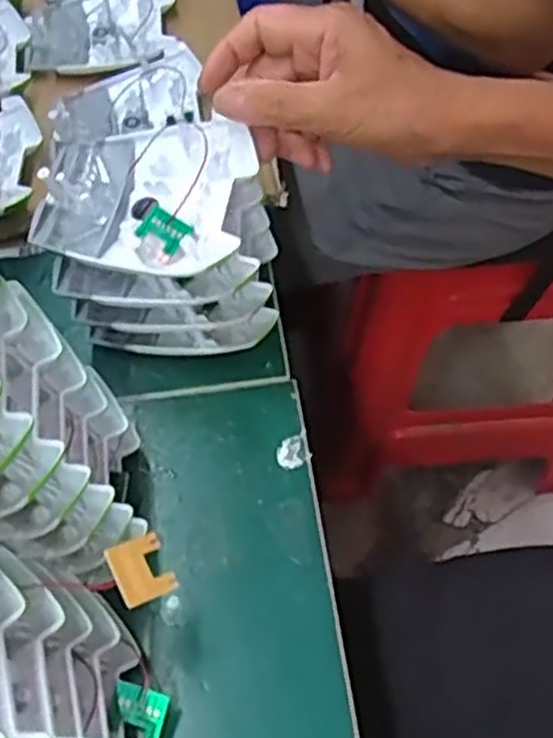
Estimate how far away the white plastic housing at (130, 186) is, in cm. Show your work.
Edges: (49, 169), (259, 169)
Actual size: about 10.9 cm
Size in the image = 259 - 49 = 210 px
Focal length: about 780 px
Distance from the camera = focal length * actual size / size in the image = 780 * 10.9 / 210 = 40.5 cm
